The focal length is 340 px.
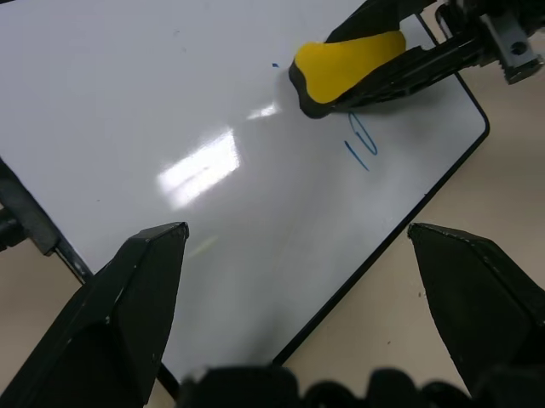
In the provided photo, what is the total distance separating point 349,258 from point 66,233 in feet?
0.44

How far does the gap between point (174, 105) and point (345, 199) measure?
0.10 m

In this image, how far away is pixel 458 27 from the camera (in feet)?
0.54

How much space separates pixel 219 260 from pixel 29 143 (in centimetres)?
9.2

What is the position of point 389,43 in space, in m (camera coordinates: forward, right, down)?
(0.189, 0.067, -0.092)

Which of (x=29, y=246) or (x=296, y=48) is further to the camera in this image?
(x=296, y=48)

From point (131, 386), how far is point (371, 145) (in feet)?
0.59

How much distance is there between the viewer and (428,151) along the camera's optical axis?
225mm

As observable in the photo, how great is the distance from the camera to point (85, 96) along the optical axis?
5.80 inches

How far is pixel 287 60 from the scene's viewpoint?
0.20 meters

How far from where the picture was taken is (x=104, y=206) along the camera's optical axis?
14.0 cm

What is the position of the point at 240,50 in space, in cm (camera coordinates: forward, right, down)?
(18.6, -1.8, -8.7)

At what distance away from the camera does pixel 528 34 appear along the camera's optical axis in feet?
0.50

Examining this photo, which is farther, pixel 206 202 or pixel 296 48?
pixel 296 48

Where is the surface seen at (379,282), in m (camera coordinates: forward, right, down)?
(0.182, 0.058, 0.042)

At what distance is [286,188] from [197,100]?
63 mm

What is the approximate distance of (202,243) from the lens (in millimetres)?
153

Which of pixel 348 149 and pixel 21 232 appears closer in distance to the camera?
pixel 21 232

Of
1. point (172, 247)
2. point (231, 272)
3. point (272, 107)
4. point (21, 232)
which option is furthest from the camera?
point (272, 107)

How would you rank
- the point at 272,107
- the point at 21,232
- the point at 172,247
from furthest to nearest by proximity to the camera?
the point at 272,107 > the point at 21,232 > the point at 172,247

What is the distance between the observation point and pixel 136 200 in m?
0.15

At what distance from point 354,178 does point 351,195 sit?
0.01 metres

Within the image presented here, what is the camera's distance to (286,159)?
18.1cm
